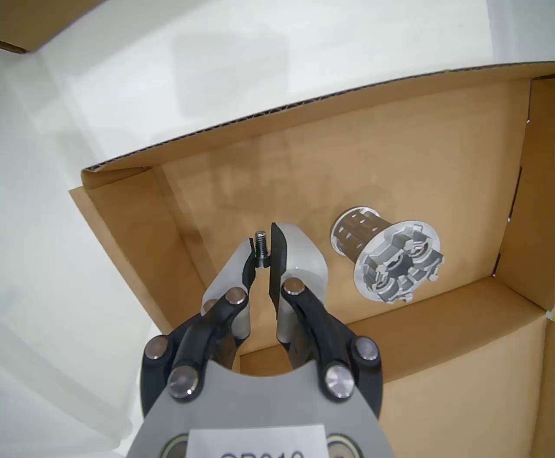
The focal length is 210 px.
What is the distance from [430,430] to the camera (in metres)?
0.18

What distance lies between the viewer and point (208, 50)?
12.4 centimetres

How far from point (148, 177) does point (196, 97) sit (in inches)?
2.40

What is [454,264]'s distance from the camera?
215 mm

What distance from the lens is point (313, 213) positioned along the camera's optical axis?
0.17m

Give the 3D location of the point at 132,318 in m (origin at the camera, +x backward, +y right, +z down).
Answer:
(-0.198, -0.128, 0.089)

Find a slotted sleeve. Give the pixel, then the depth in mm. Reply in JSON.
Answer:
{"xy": [387, 260], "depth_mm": 116}

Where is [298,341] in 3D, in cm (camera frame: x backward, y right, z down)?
(-8.3, 1.2, 4.7)

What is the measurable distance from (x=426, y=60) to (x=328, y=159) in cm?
10.0

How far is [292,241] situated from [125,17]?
6.24 inches

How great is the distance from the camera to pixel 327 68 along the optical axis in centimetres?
13.4

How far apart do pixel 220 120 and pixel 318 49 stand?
78mm

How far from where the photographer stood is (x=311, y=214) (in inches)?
6.78

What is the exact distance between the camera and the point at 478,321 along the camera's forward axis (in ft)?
0.64

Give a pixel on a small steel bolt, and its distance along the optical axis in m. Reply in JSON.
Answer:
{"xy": [262, 250], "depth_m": 0.117}

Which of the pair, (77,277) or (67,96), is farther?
(77,277)

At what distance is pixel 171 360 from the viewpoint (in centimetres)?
6.7

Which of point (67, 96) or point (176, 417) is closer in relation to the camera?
point (176, 417)

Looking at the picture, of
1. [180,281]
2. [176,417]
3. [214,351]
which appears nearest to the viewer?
[176,417]
